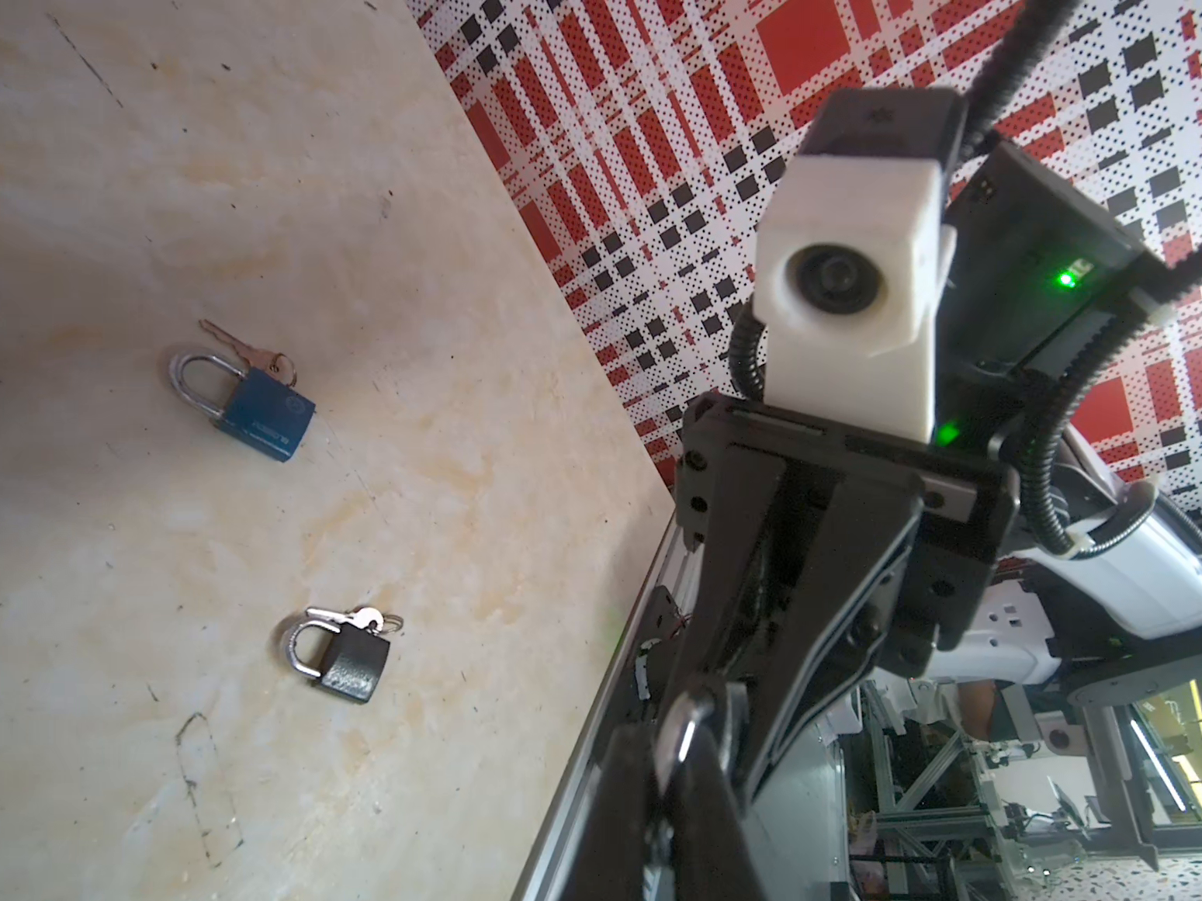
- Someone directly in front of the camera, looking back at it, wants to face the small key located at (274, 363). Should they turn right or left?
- Right.
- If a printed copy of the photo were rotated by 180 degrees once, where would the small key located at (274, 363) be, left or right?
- Right.
